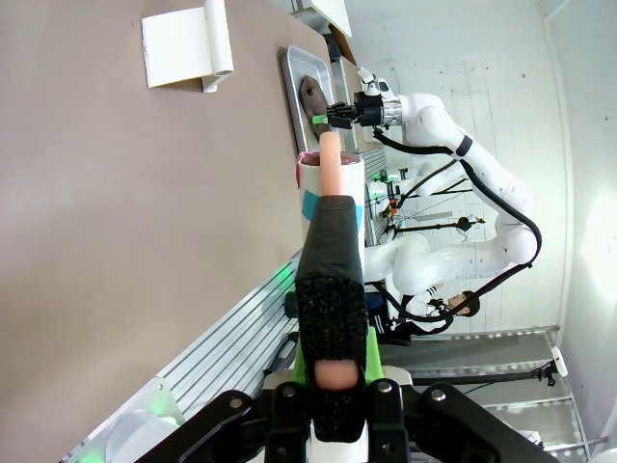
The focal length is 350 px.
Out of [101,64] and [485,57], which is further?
[485,57]

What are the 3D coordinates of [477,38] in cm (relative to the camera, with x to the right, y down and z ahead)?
(170.8, -224.2, 292.8)

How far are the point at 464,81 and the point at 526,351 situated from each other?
305.6cm

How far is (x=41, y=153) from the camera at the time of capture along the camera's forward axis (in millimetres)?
246

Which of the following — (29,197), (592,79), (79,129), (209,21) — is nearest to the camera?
(29,197)

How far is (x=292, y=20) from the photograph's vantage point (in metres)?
0.798

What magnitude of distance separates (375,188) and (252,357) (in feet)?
5.170

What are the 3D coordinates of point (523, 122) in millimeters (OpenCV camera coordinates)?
(2178, -1341, 3053)

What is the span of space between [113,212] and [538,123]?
3.912 metres

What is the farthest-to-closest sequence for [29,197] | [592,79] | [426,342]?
[426,342]
[592,79]
[29,197]

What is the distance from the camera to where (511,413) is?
2609 mm

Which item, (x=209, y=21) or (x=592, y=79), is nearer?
(x=209, y=21)

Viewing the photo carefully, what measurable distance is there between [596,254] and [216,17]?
3566 mm

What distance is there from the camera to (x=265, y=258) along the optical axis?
2.074ft

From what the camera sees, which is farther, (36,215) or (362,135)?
(362,135)

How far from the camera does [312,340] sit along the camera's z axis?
9.6cm

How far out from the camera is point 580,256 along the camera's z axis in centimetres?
290.0

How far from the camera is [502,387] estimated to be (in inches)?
117.11

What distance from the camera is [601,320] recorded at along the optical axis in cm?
239.4

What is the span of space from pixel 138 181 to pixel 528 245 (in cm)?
85.2

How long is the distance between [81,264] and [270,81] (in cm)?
55.1

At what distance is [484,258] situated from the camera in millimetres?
890

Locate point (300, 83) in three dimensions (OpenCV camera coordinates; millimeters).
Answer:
(-39, -422, 813)
